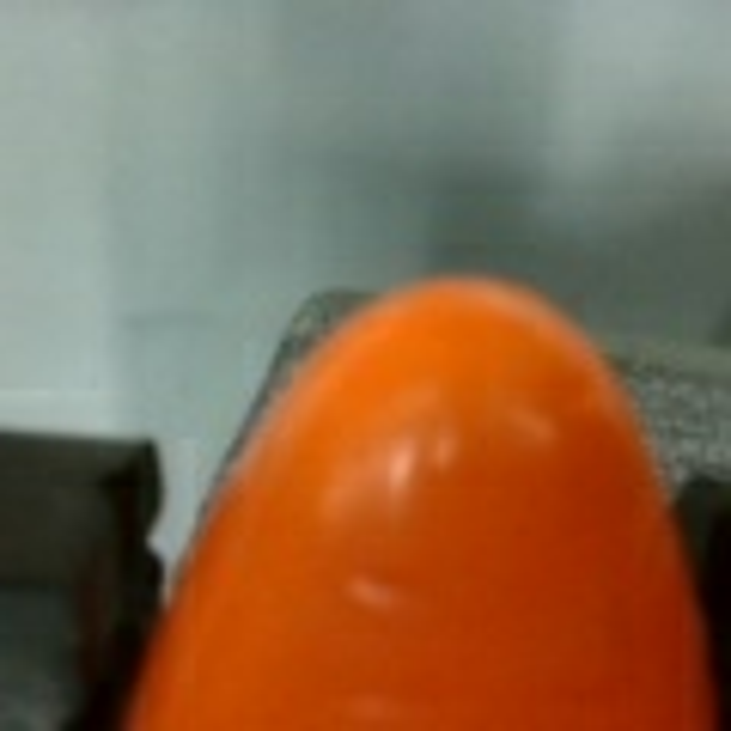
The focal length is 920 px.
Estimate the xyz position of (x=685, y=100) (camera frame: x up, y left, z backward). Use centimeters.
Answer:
(6.8, -6.7, -21.7)

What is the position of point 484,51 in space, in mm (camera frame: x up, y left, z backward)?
(79, -20, -213)

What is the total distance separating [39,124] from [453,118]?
0.325ft

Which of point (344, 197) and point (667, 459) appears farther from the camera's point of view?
point (344, 197)

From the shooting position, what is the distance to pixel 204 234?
0.23 m

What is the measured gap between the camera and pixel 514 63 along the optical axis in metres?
0.21

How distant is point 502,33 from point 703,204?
6.4cm

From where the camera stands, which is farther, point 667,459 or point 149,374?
point 149,374

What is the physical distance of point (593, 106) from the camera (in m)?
0.22

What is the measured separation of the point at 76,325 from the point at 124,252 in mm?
28

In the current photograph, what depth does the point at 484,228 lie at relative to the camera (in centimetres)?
23.1

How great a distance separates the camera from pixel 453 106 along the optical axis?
219 mm

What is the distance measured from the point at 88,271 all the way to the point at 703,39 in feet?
0.52

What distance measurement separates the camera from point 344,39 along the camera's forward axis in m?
0.21

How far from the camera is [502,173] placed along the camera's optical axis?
225mm

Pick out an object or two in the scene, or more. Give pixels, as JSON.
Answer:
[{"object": "carrot", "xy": [441, 533]}]

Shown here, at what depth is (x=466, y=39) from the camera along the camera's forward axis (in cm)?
21.2

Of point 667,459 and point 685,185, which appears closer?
point 667,459
